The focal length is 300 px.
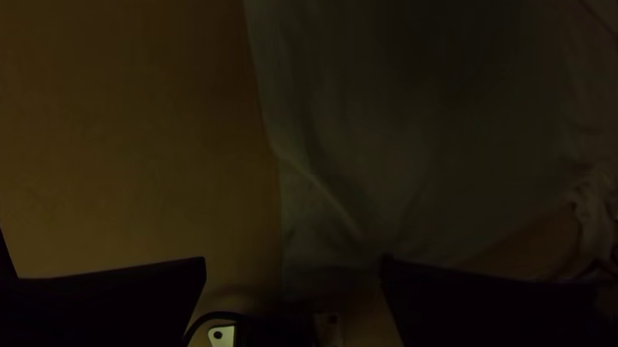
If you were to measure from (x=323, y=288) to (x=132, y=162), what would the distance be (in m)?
0.17

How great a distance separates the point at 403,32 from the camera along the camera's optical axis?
0.642 feet

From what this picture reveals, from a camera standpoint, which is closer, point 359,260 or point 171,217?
point 171,217

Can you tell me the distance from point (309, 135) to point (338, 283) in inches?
4.62

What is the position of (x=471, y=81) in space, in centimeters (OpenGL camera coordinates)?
(13.6, 7.8, -21.2)

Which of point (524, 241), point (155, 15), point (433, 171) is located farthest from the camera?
point (524, 241)

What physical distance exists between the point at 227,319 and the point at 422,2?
0.30 m

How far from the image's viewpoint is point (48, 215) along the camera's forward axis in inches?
6.82

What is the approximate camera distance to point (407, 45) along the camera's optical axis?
0.20 meters

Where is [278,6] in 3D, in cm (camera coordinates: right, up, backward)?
(-1.9, 11.5, -17.9)

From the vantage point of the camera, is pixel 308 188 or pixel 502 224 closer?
pixel 308 188

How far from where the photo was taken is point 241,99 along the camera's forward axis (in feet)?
0.62

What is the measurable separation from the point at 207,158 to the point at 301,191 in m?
0.07

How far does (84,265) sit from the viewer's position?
0.608ft

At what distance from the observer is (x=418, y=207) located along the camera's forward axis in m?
0.22

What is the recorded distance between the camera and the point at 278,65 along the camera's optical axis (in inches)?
7.35

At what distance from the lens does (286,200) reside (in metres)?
0.20

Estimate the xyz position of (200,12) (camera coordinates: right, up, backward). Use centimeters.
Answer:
(-7.3, 11.3, -17.3)

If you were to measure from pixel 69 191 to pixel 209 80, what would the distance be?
0.14 m

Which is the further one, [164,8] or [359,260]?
[359,260]

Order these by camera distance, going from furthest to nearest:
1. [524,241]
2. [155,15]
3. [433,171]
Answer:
[524,241], [433,171], [155,15]

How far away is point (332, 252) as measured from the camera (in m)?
0.22

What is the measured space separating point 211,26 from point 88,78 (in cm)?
10.0
